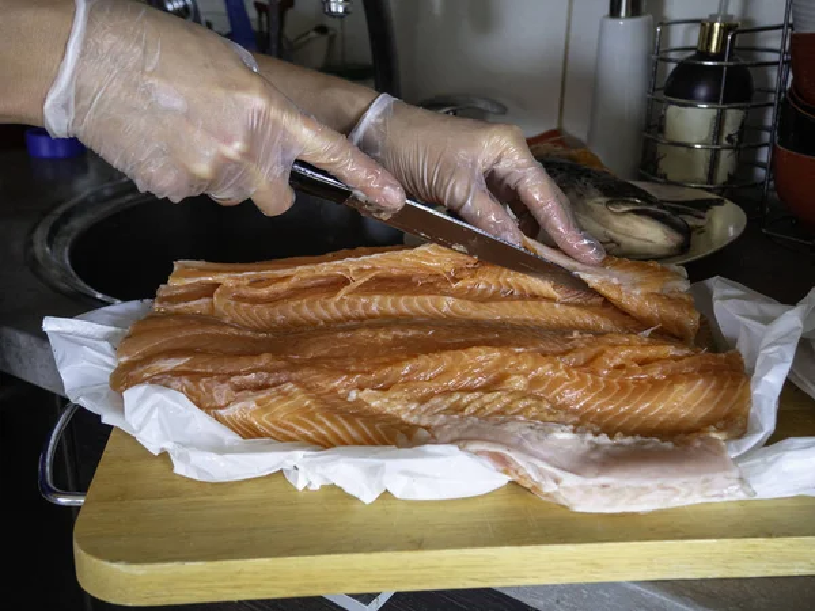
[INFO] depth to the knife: 78.9 cm.
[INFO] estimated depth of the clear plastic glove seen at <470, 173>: 82.8 cm.
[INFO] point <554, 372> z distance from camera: 74.4 cm.
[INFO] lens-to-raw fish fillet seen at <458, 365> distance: 74.5 cm.
